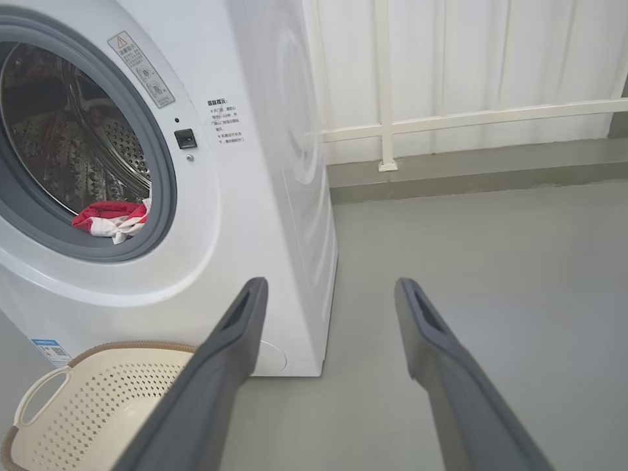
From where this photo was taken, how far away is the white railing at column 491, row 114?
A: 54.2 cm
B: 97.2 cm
B
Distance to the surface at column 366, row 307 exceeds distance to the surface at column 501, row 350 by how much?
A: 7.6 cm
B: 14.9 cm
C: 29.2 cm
B
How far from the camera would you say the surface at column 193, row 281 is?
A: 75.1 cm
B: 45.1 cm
B
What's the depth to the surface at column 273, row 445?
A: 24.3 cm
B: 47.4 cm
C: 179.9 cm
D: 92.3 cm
B
